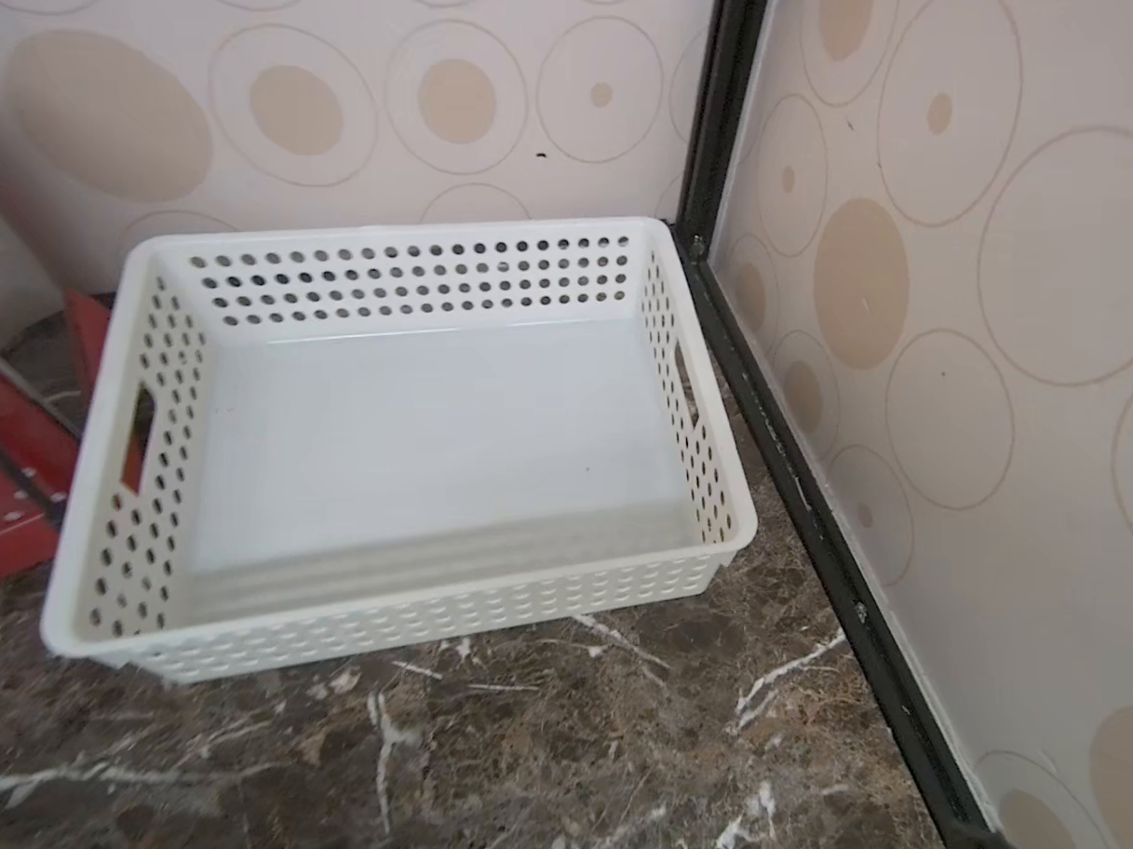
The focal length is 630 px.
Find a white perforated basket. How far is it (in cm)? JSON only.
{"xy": [434, 451], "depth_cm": 43.4}
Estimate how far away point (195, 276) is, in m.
0.407
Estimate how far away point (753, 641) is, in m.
0.402
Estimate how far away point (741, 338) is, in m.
0.560
